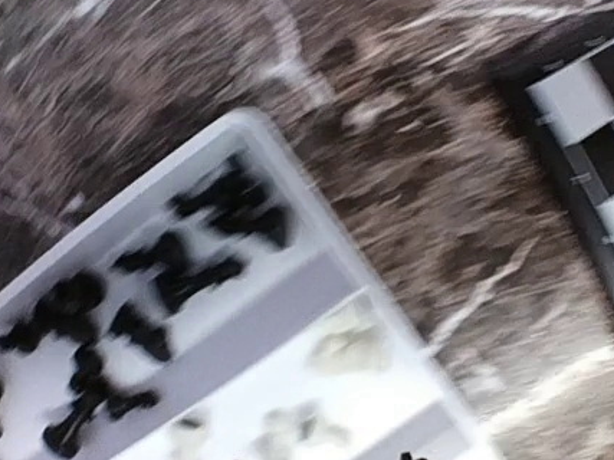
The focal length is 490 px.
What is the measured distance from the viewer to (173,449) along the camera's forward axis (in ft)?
0.683

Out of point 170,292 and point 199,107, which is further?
point 199,107

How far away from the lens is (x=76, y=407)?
202 millimetres

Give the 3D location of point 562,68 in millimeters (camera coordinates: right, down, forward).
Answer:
(121, -76, 204)

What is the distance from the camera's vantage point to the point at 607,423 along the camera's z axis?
0.207 m

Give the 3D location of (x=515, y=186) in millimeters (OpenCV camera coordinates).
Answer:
(98, -20, 217)

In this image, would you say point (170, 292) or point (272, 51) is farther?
point (272, 51)

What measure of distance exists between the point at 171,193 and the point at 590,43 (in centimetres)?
21.2

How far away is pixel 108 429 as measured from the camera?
20.9 centimetres

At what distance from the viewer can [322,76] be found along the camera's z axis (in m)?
0.223

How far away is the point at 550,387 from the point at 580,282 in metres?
0.053

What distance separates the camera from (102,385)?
20.6cm

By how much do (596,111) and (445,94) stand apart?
2.95 inches

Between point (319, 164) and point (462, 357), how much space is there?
0.109m

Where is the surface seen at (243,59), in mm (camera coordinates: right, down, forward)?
(-30, -81, 225)

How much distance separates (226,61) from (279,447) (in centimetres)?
18.1

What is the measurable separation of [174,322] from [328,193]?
0.090 m

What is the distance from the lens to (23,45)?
0.754ft

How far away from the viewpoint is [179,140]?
0.223 meters

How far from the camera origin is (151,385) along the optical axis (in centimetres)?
21.1
